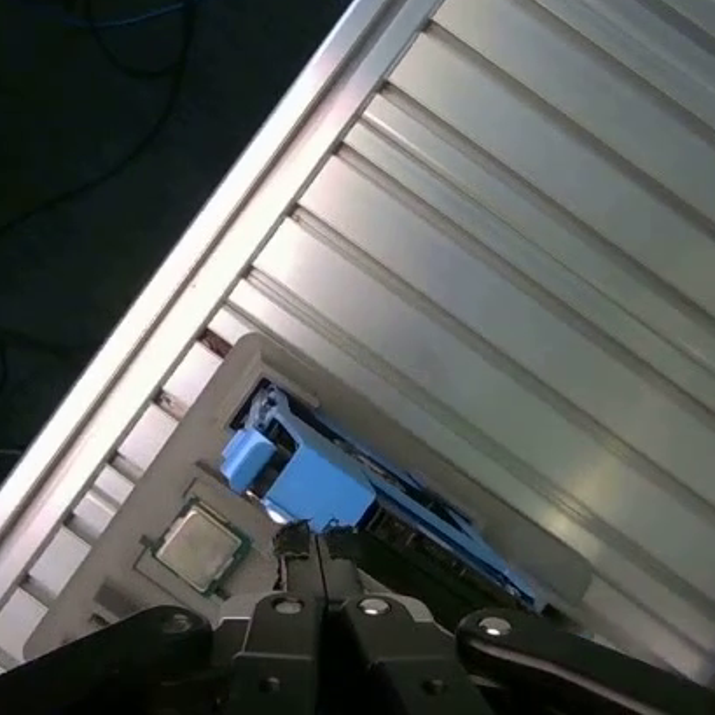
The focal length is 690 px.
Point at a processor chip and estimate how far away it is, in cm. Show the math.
Position in the image: (201, 548)
Endpoints: (172, 526), (228, 570)
Apparent span = √((228 - 172)² + (570 - 526)²) = 71 px
Actual span ≈ 3.5 cm
Depth = focal length × actual span / apparent span = 690 × 3.5 / 71 = 34.0 cm
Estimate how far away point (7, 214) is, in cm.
117.8
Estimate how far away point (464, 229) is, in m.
0.36
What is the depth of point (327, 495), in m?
0.20
